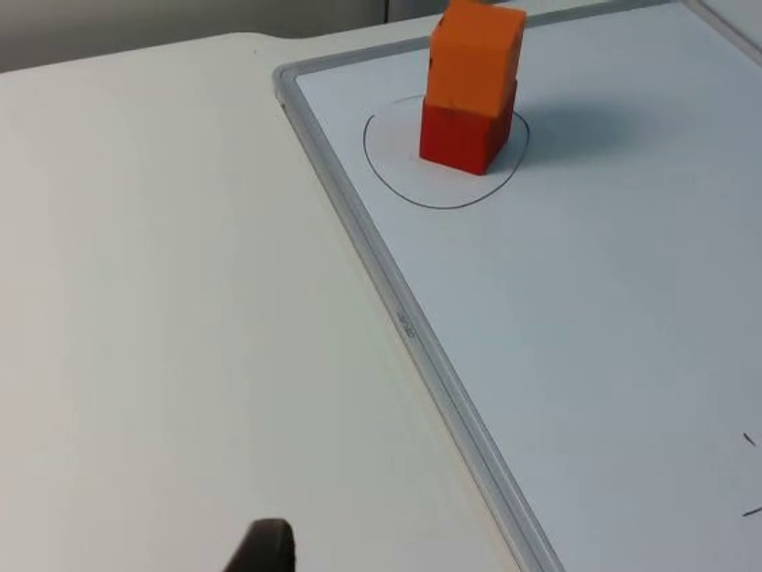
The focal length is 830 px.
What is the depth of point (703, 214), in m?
0.56
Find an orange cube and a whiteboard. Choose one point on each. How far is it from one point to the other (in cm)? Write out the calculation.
Orange cube: pixel (474, 50), depth: about 52.2 cm
Whiteboard: pixel (589, 298), depth: about 51.6 cm
Gap in the image plane: about 17.0 cm
Depth gap = 52.2 - 51.6 = 0.6 cm
Distance = sqrt(gap in the image plane^2 + depth gap^2) = sqrt(17.0^2 + 0.6^2) = 17.0 cm
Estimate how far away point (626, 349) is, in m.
0.49
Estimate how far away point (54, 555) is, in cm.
41.7
